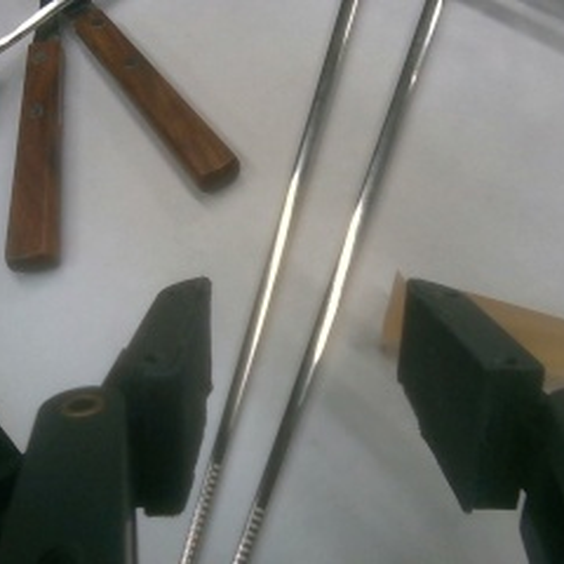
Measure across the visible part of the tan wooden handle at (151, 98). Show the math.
True size ≈ 1.3 cm
Edges: (139, 109), (168, 85)
Apparent size = sqrt((168 - 139)^2 + (109 - 85)^2) = 38 px
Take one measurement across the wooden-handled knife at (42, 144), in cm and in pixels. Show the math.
True size ≈ 1.4 cm
Edges: (16, 143), (59, 145)
Apparent size = sqrt((59 - 16)^2 + (145 - 143)^2) = 43 px
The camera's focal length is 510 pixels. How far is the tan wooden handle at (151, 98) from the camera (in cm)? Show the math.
Distance = focal length * true size / apparent size = 510 * 1.3 / 38 = 17.4 cm
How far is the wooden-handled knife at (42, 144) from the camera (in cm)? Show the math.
Distance = focal length * true size / apparent size = 510 * 1.4 / 43 = 16.6 cm
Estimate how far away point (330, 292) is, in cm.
15.7
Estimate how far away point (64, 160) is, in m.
0.188
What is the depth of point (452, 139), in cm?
17.3
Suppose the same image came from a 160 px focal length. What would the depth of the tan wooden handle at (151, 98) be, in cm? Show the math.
Distance = focal length * true size / apparent size = 160 * 1.3 / 38 = 5.5 cm
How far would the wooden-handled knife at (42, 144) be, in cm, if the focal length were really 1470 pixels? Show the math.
Distance = focal length * true size / apparent size = 1470 * 1.4 / 43 = 47.9 cm
